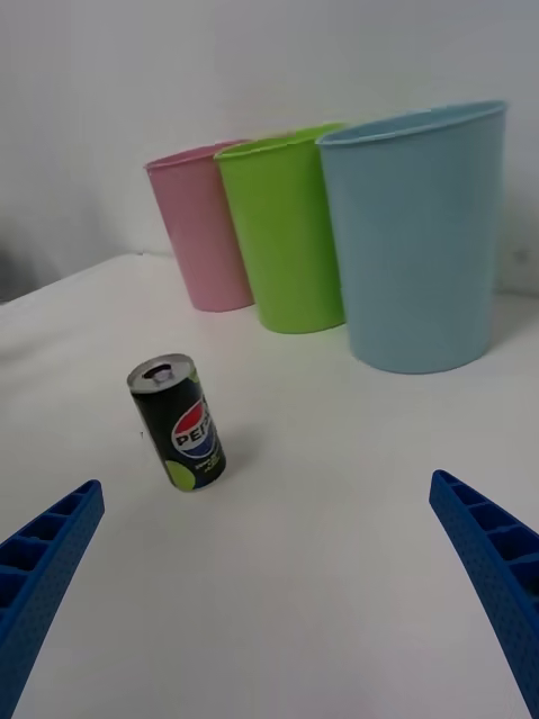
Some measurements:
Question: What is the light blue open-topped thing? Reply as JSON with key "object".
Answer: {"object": "bin"}

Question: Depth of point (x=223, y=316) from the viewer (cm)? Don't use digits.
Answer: sixty-seven centimetres

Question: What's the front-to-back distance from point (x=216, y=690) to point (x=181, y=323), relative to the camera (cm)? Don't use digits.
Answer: forty-five centimetres

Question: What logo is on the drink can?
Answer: It has a round red, white and blue logo with the word PEPSI.

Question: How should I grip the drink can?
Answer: Gently around its sides, keeping it upright.

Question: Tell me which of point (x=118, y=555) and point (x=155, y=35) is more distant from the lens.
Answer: point (x=155, y=35)

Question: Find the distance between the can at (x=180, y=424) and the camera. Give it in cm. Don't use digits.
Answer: thirty-three centimetres

